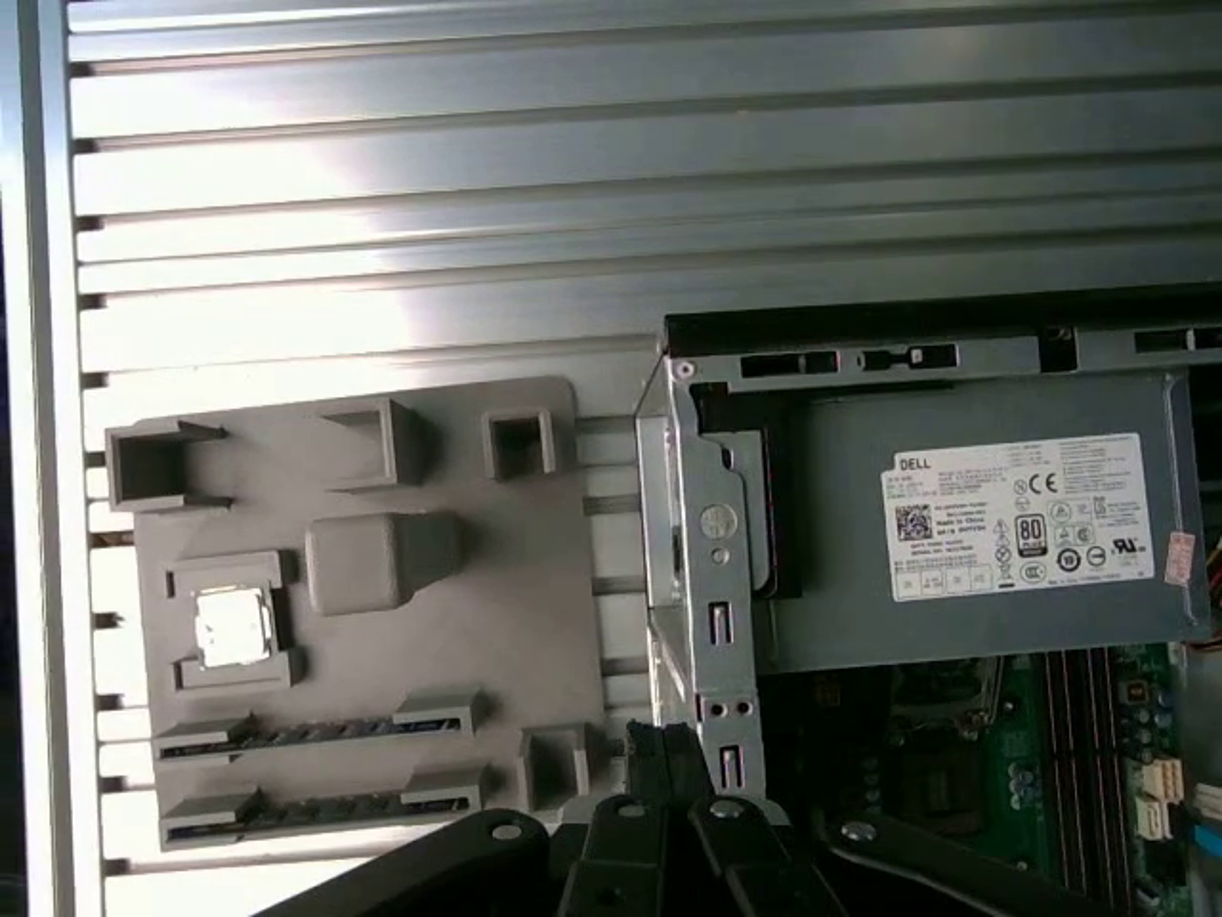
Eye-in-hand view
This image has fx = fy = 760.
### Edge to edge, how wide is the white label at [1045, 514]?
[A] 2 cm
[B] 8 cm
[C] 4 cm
C

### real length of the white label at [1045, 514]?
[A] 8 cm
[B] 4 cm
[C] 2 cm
A

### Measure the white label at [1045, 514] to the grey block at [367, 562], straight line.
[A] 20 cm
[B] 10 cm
A

